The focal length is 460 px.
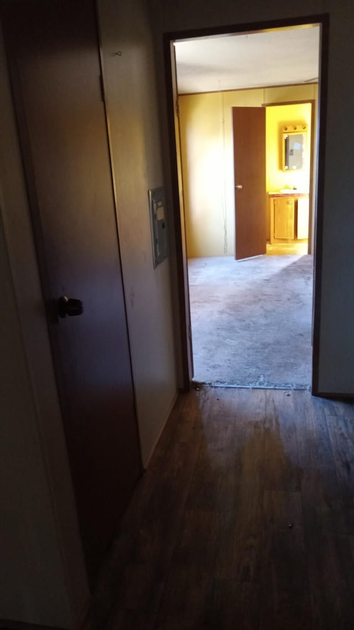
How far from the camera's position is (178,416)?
2701mm

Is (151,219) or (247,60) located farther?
(247,60)

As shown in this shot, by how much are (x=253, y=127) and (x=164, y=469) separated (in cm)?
527

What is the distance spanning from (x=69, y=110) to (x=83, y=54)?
10.6 inches

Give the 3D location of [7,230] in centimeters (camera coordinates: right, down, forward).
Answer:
(-41, -20, 111)

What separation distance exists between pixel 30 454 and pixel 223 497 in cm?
104

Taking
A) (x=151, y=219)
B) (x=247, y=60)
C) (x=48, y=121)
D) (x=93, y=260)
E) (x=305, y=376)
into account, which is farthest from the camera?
(x=247, y=60)

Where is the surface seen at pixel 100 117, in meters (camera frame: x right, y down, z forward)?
(-0.28, -0.73, 1.70)

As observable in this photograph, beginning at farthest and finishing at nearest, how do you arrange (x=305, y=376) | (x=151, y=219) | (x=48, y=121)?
(x=305, y=376), (x=151, y=219), (x=48, y=121)

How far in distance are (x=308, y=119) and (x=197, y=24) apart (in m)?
5.23

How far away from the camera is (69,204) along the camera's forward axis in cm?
142

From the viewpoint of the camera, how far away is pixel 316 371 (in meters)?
2.76

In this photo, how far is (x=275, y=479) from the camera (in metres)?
2.10

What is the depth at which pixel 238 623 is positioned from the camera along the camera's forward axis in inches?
57.5

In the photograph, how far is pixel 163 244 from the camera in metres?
2.57

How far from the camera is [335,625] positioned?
1.43m

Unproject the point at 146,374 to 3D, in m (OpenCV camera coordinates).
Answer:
(-0.15, 0.29, 2.26)

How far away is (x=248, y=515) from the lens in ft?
6.25

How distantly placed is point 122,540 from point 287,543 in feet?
2.10

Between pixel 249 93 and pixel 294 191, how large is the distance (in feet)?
5.36

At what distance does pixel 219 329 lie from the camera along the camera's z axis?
156 inches

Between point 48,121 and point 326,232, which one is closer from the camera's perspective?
point 48,121

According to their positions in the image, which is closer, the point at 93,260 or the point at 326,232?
the point at 93,260
